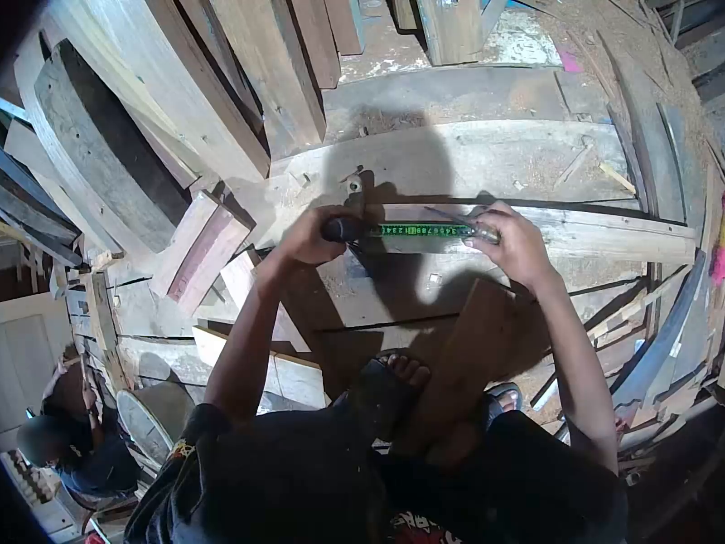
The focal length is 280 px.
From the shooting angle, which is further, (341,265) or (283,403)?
(283,403)

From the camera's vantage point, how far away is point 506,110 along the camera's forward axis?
0.432 metres

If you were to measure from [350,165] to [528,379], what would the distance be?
0.592 meters

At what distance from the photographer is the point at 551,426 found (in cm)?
48.1

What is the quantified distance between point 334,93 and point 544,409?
0.872 m

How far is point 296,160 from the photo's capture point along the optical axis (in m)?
0.534

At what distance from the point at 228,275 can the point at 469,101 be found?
0.610 metres

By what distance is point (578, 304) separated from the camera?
1.495 feet

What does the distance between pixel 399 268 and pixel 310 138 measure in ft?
1.013

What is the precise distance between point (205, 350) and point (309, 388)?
1.013 ft

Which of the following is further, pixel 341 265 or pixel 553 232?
pixel 341 265

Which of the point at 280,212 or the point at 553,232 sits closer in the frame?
the point at 553,232

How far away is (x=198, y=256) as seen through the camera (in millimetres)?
538

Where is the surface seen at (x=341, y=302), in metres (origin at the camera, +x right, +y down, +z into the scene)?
(-0.042, 0.062, 0.556)

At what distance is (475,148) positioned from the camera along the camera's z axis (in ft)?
1.508

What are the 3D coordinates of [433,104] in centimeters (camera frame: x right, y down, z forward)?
(13.2, -32.9, 46.1)

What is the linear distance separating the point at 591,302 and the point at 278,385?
697 millimetres

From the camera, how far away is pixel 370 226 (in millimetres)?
478

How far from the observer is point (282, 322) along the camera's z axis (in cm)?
51.7

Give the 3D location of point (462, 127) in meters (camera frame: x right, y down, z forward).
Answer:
(0.187, -0.278, 0.457)

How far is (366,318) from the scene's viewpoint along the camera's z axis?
553mm
